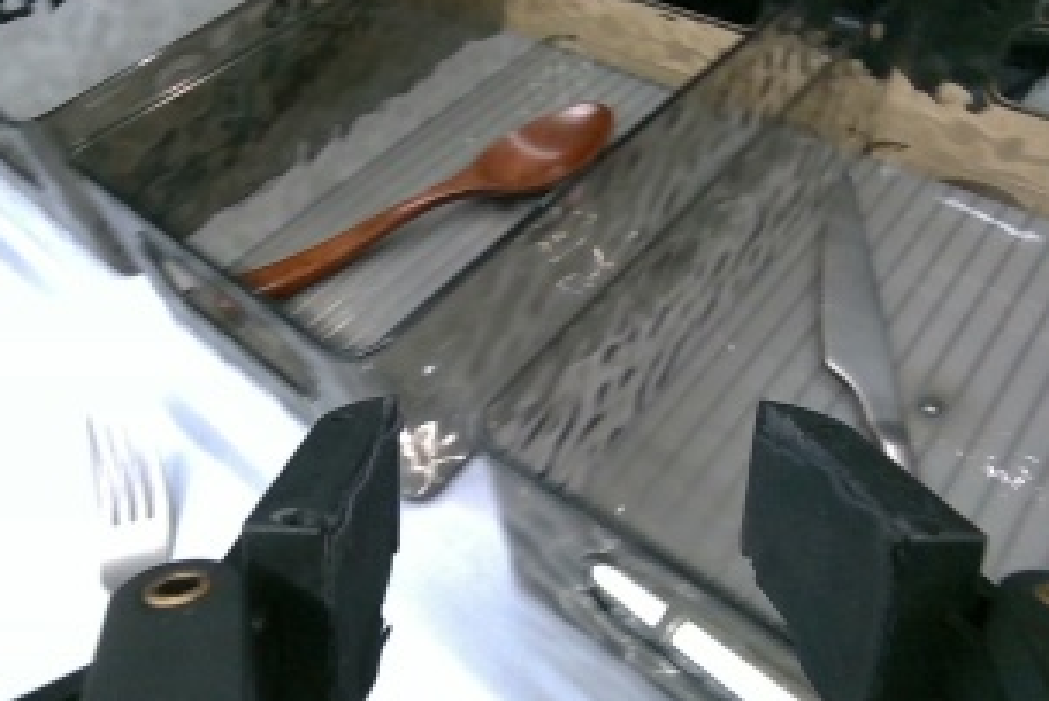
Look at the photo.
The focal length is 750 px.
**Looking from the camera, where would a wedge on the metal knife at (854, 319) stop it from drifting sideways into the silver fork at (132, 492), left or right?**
Left.

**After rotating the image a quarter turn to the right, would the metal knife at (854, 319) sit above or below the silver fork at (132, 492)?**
Below.

